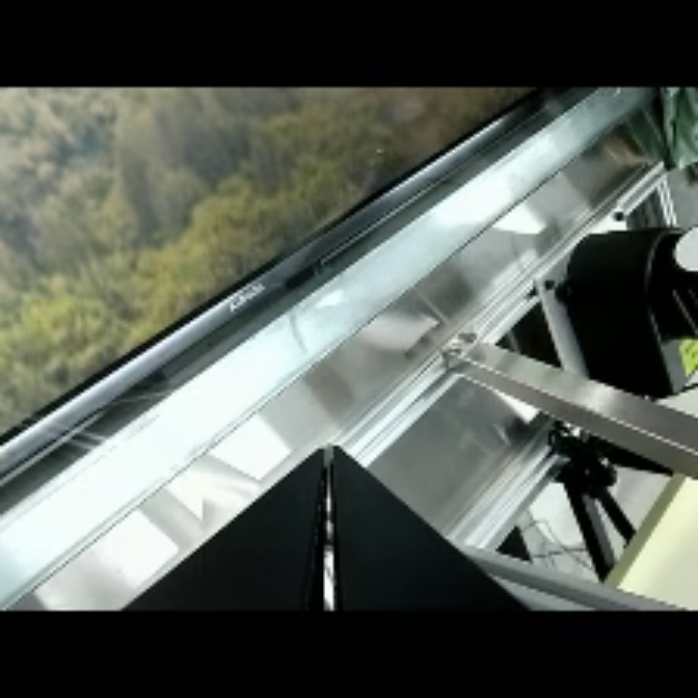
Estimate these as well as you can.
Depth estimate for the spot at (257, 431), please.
Approximately 45.4 centimeters
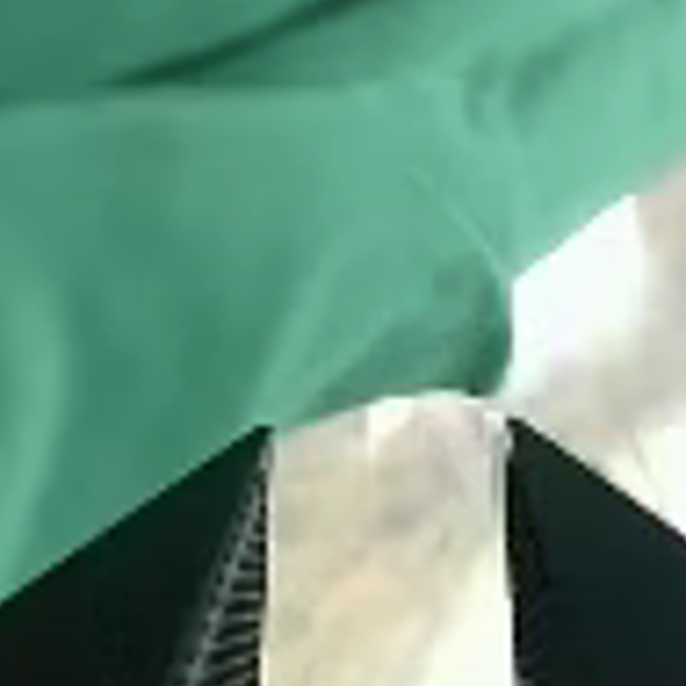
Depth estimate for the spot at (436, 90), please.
Approximately 38.5 centimeters
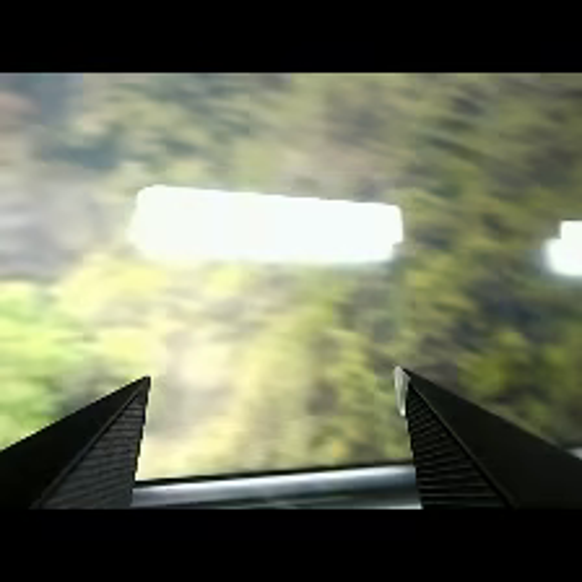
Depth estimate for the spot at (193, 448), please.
Approximately 40.6 centimeters
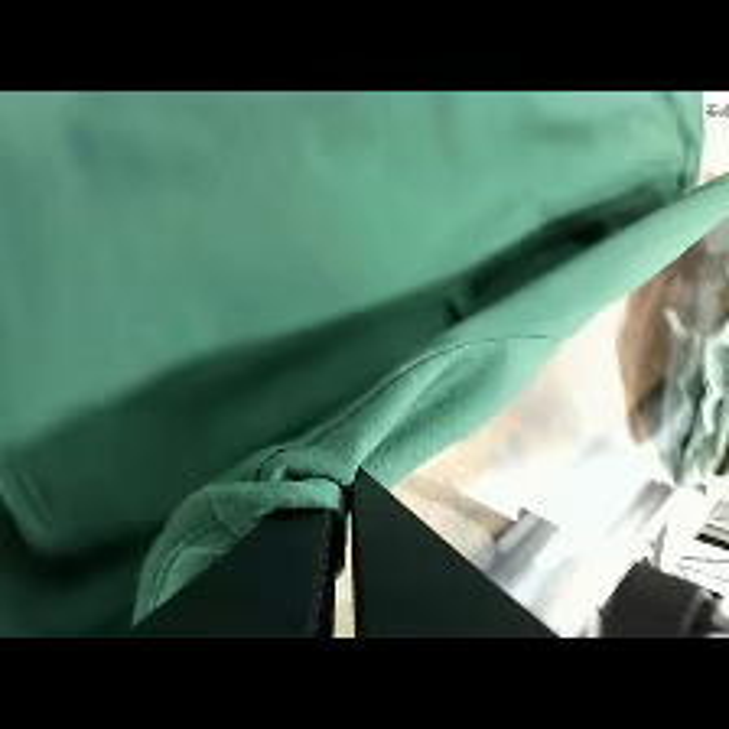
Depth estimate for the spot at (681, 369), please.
Approximately 87.1 centimeters
